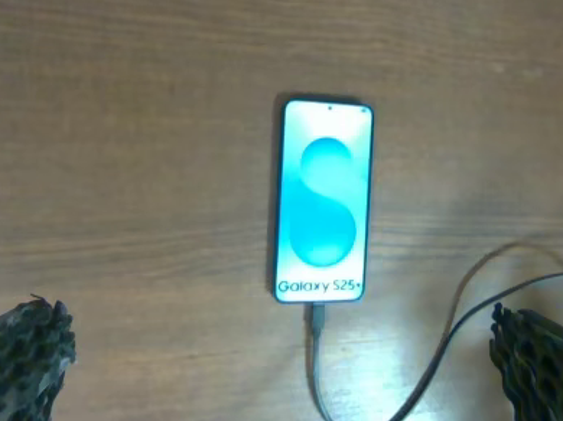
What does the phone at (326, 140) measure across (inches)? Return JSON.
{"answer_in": 2.9}
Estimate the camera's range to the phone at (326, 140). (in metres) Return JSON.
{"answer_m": 0.369}
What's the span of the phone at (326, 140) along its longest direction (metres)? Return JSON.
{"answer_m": 0.159}
